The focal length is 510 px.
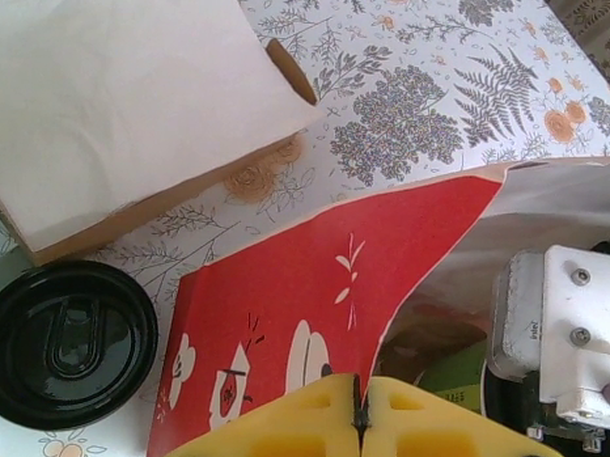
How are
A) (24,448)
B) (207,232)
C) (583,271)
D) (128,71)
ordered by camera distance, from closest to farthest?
(583,271), (24,448), (128,71), (207,232)

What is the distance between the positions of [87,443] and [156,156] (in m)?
0.171

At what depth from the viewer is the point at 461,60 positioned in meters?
0.522

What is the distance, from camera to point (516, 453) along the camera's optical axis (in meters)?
0.063

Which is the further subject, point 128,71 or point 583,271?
point 128,71

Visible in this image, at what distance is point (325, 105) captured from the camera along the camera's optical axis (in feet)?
1.449

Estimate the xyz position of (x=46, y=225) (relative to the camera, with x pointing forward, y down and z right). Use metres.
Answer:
(0.289, -0.002, -0.140)

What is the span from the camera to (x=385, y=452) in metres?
0.066

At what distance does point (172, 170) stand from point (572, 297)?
0.774 ft

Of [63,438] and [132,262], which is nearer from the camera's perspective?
[63,438]

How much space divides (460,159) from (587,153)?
18.5cm

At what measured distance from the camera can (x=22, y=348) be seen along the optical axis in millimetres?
296

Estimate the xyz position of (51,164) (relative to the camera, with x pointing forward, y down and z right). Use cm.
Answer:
(30.2, -3.7, -14.4)

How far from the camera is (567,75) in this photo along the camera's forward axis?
0.580 meters

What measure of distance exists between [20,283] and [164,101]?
5.33 inches

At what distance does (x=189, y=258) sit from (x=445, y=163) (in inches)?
9.89

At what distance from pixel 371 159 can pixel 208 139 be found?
0.161m

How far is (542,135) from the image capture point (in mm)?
529

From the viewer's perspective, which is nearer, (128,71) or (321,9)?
(128,71)

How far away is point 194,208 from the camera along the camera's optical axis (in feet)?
1.221

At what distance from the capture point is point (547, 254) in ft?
0.539

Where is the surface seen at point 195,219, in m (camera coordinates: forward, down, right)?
(0.370, -0.007, -0.077)

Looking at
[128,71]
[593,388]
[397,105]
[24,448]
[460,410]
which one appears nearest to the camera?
[460,410]
